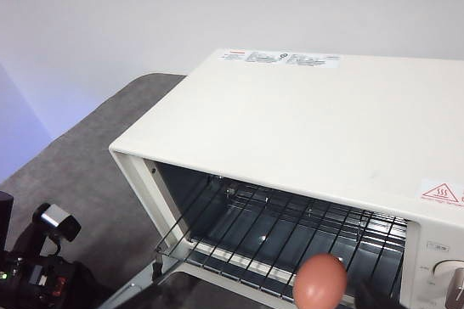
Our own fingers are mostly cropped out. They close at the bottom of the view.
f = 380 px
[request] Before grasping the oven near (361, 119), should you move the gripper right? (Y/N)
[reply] Y
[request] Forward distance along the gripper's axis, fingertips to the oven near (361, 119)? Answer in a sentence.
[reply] Measured along the approach axis, the fingertips are short of the oven near (361, 119) by 22.7 cm.
